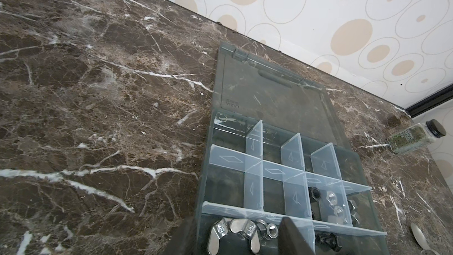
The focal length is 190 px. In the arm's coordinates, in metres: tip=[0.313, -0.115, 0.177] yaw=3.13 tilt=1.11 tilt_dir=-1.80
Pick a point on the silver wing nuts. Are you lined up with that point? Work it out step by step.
Silver wing nuts: pixel (239, 225)
Where the gripper would land if lowered straight down: (176, 248)
Offset right in the picture ≈ 0.073 m
Offset up in the picture ≈ 0.025 m
Picture right, in the arm's axes = (cos(yaw), sin(yaw)) = (cos(3.13), sin(3.13)) = (-1.000, 0.012)
Picture up, in the arm's axes = (-sin(yaw), cos(yaw)) = (-0.012, -1.000)
Move = offset right × picture right + offset up × picture up = 0.073 × (-1.000, 0.012) + 0.025 × (-0.012, -1.000) = (-0.073, -0.024) m
New position = tip + move = (0.313, -0.115) + (-0.073, -0.024) = (0.240, -0.139) m
Distance to move = √((-0.073)² + (-0.024)²) = 0.077 m
Lined up (within 0.02 m)? 0.077 ≥ 0.02, so no
